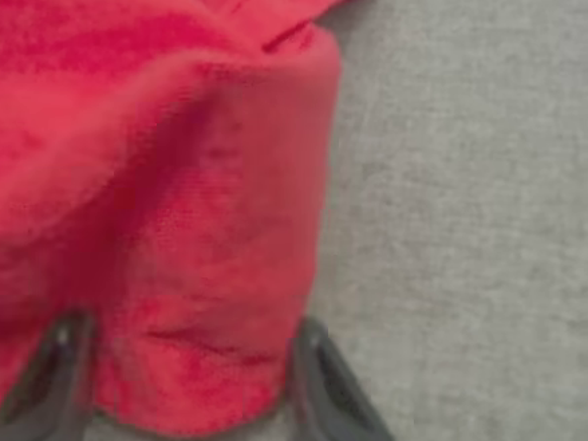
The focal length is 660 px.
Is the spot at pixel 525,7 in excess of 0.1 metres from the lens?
yes
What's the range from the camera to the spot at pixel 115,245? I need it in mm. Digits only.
95
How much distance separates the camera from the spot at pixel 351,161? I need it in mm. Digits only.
140
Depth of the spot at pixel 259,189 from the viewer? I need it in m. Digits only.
0.093
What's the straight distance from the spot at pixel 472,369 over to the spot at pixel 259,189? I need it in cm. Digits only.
4.3
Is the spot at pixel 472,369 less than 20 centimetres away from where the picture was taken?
yes
